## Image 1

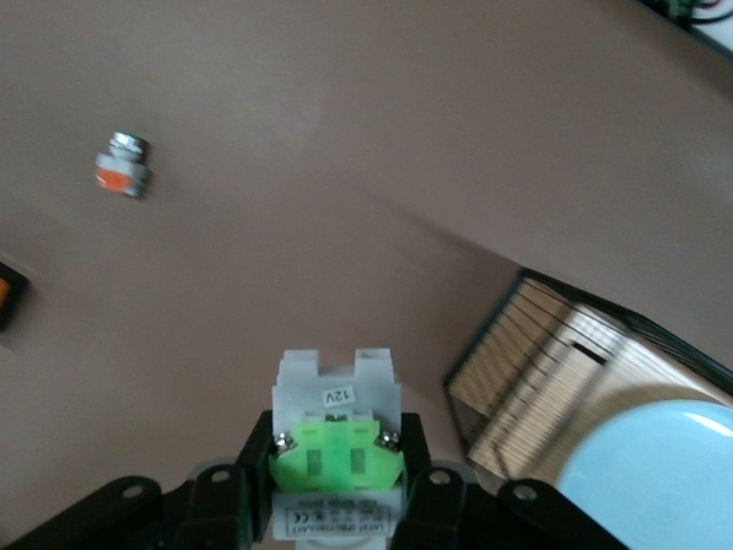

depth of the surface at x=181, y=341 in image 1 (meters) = 0.552
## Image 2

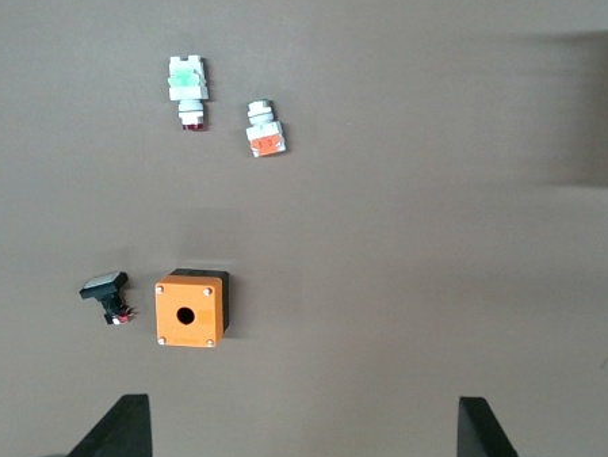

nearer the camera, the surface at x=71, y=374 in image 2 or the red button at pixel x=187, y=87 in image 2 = red button at pixel x=187, y=87 in image 2
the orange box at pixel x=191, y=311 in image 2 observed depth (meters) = 0.633
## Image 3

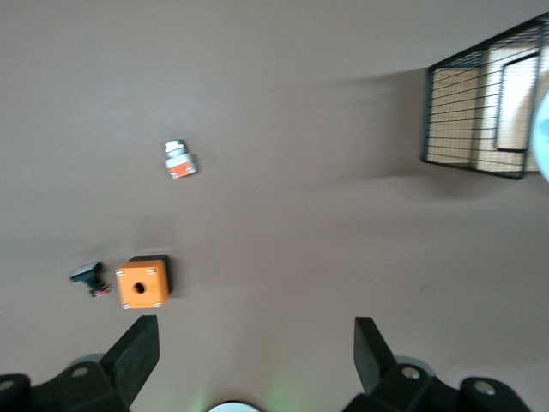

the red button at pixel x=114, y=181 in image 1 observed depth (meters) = 0.506
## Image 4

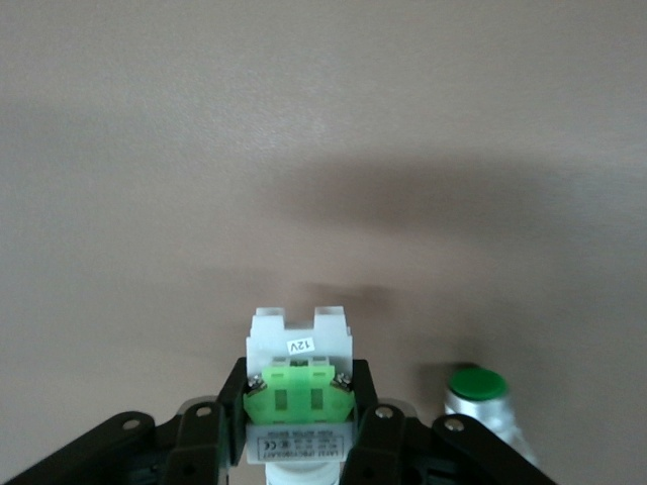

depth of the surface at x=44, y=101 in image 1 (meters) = 0.529
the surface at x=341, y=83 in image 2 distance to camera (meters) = 0.612
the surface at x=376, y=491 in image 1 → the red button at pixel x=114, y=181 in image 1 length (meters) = 0.488
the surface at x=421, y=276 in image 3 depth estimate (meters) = 0.632
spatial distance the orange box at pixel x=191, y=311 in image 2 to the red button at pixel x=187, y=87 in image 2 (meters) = 0.261
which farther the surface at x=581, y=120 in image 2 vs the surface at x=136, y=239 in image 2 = surface at x=136, y=239 in image 2
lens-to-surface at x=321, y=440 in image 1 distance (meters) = 0.132
